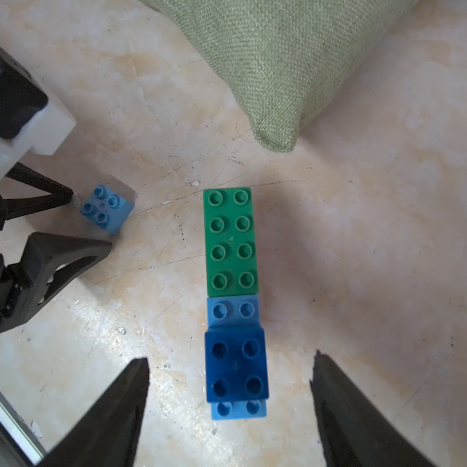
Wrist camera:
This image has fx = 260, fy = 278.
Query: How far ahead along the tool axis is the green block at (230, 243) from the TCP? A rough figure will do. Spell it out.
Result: Eight centimetres
